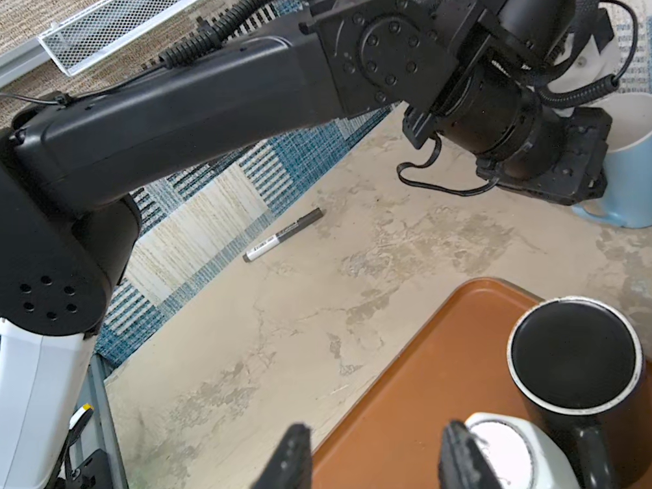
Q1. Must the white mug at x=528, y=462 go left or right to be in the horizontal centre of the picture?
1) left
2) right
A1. 1

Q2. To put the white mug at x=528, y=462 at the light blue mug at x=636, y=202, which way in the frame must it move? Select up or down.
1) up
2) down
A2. 1

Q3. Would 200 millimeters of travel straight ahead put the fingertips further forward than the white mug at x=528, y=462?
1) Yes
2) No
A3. 1

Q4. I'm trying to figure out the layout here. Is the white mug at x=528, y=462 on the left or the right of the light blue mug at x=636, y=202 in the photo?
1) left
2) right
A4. 1

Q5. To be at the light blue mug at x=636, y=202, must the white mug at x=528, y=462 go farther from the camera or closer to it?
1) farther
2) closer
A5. 1

